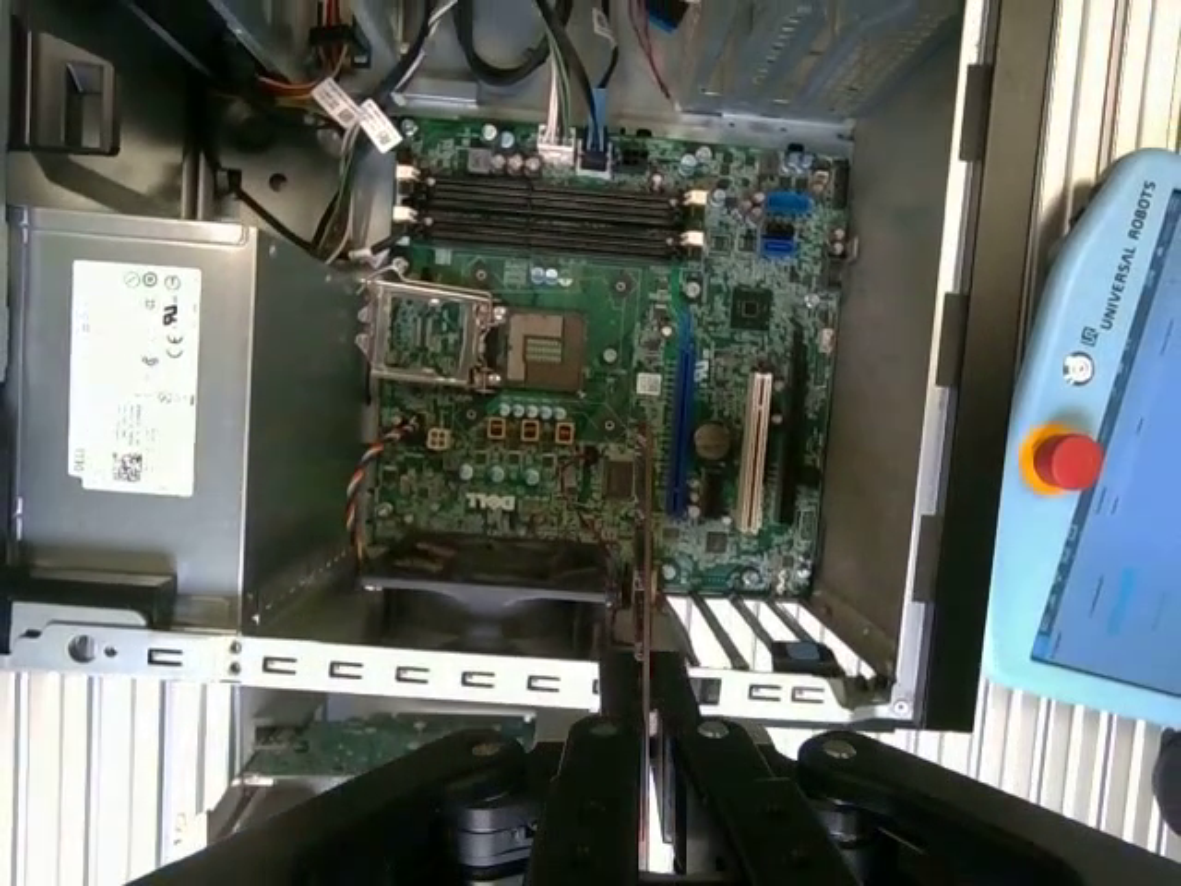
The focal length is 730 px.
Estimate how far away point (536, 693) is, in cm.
24.5
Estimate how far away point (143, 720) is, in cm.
41.1
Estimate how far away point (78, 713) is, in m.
0.409
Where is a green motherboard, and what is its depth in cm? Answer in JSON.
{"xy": [641, 364], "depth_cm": 39.5}
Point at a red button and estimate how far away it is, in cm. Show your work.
Location: (1067, 460)
Edges: (1068, 434), (1068, 490)
Span in pixels = 490 − 434 = 56 px
Physical span ≈ 2.8 cm
Distance from the camera = focal length × physical span / span in pixels = 730 × 2.8 / 56 = 36.5 cm
